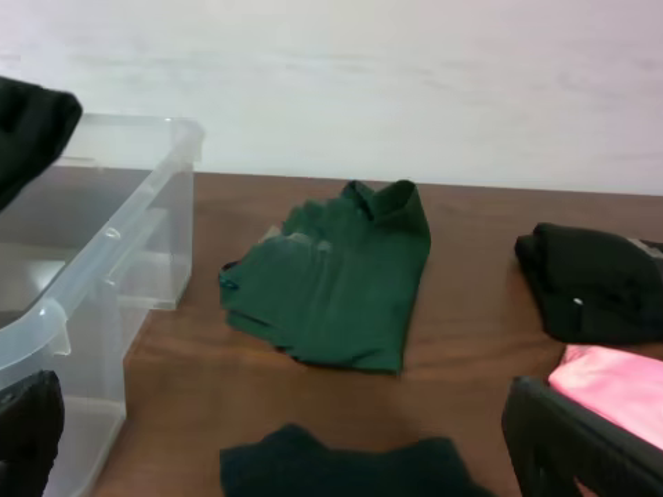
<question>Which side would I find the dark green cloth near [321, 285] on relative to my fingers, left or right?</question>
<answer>Right</answer>
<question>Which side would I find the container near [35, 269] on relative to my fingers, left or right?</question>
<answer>Left</answer>
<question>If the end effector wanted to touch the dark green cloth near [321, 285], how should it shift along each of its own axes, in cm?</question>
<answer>3 cm right, 9 cm down, 21 cm forward</answer>
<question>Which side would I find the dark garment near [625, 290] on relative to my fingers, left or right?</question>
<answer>Right</answer>
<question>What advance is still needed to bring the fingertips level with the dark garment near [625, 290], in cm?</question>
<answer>23 cm</answer>
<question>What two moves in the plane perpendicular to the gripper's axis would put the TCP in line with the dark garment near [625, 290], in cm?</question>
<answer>26 cm right, 10 cm down</answer>
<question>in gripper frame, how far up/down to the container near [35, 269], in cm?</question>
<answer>12 cm down</answer>
